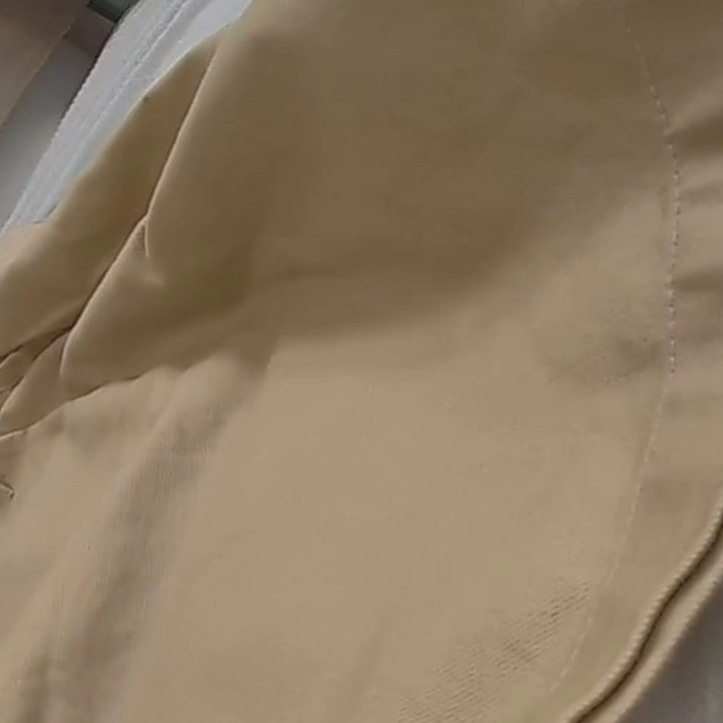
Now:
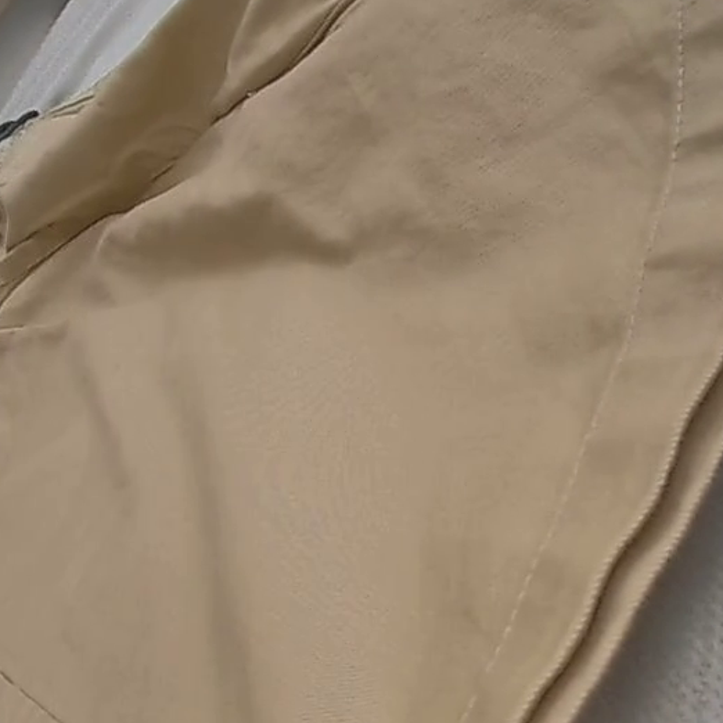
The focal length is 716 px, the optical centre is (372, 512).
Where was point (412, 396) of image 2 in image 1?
[401, 678]
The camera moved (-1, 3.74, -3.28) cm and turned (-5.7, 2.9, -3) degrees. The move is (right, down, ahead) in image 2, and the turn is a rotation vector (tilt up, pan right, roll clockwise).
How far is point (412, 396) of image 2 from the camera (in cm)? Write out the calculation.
Same point in image 1: (401, 678)
Lens distortion: small
Corrected for the turn = (401, 678) rotated by (5.7, -2.9, 3) degrees = (358, 605)
Shift in y = 605 − 396 = 209 px
Pixels from centre = 605 − 512 = 93 px
Depth = (focal length × move down − pixels from centre × move ahead) ÷ shift = (716 × 3.74 − 93 × (-3.28)) ÷ 209 = (2677.84 − (-305.04)) ÷ 209 = 2982.88 ÷ 209 = 14.3 cm
